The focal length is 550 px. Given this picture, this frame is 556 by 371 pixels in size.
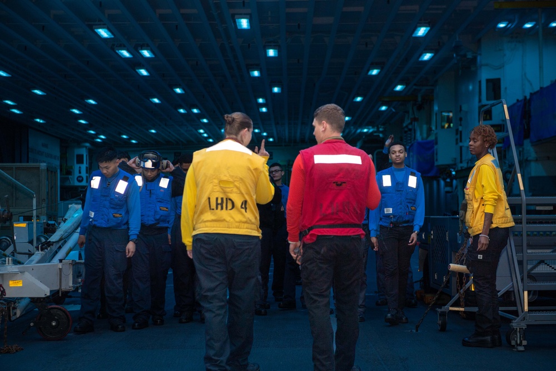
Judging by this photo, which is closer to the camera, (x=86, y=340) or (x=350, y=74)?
(x=86, y=340)

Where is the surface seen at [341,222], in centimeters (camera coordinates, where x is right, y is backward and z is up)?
(40, -350, -23)

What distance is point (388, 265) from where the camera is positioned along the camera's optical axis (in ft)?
19.5

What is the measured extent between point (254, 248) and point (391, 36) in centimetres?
1354

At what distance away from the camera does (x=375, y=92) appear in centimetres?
2283

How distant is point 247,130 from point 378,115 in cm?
2541

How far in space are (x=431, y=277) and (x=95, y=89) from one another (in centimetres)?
1814

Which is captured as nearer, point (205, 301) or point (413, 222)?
point (205, 301)

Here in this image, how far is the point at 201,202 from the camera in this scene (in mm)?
3621

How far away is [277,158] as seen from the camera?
39844 mm

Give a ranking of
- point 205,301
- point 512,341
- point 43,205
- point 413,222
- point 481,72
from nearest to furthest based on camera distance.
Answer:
point 205,301 < point 512,341 < point 413,222 < point 43,205 < point 481,72

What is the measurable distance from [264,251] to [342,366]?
3.40 meters

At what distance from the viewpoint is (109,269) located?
5730 mm

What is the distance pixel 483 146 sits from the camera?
5.03m

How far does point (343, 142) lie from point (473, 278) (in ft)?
7.16

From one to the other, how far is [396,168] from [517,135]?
33.3 ft

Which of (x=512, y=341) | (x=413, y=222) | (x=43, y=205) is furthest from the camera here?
(x=43, y=205)

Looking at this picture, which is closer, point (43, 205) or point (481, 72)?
point (43, 205)

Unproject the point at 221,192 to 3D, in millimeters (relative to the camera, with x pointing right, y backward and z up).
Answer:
(-369, -3588, -43)

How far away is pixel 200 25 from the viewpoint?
48.3ft

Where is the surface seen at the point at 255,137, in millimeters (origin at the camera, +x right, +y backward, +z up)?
(-1460, -35938, 3099)

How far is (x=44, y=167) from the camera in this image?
43.7ft

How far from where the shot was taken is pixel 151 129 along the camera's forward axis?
3212 cm
